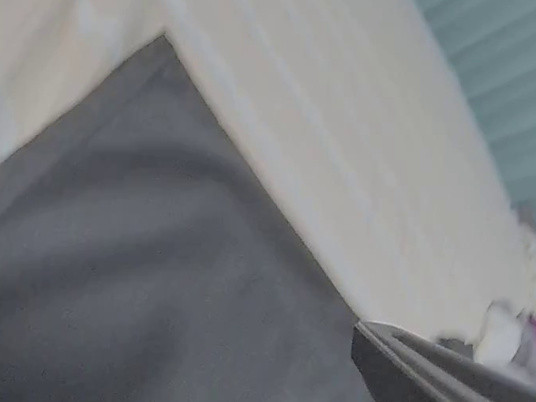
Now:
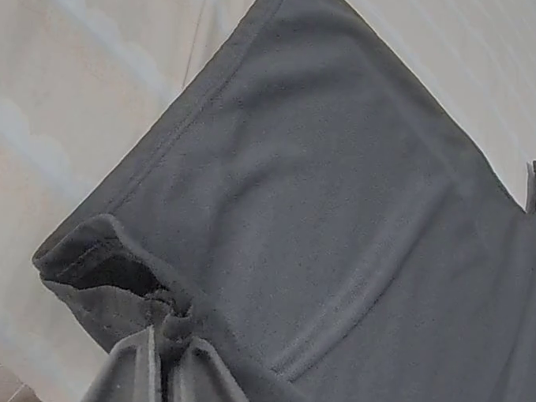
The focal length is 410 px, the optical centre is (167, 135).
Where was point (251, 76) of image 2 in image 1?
[16, 246]
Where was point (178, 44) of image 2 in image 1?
out of view
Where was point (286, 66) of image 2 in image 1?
[92, 230]
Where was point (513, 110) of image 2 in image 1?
[421, 266]
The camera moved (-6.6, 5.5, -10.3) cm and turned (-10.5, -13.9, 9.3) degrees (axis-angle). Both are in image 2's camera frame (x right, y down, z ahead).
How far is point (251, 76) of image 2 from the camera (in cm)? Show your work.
In image 1: (16, 246)
Lens distortion: too large to triangulate
Depth by eye ≈ 25.3 cm
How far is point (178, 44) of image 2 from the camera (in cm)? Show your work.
In image 1: out of view, so can't triangulate
Depth by eye ≈ 24.9 cm
